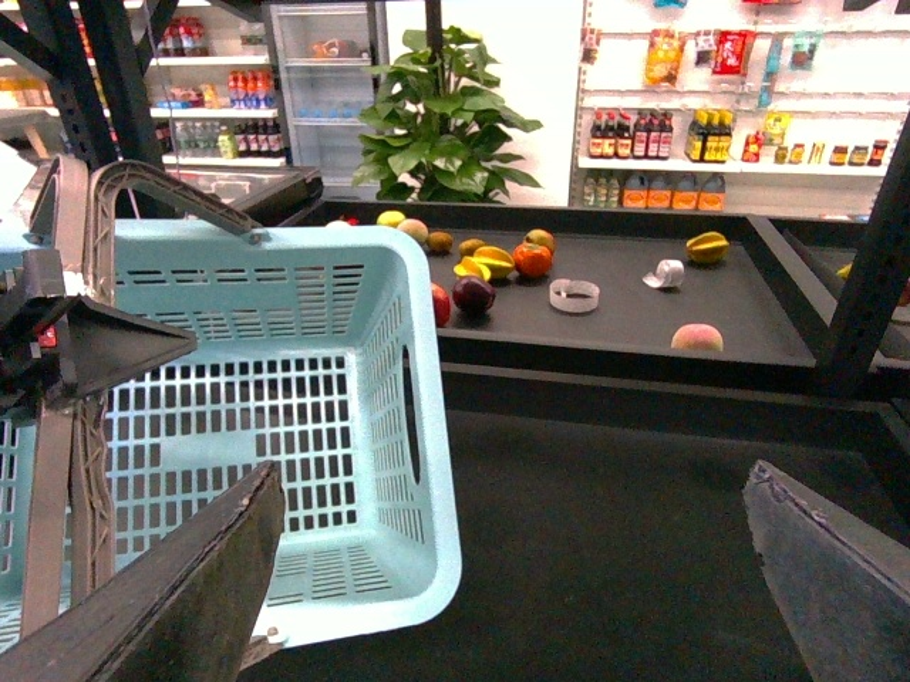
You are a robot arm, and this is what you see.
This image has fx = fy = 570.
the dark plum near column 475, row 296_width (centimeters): 8.5
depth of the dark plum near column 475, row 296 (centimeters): 110.9
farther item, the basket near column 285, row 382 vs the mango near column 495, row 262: mango
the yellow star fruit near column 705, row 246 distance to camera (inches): 51.5
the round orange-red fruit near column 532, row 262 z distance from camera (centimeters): 125.8
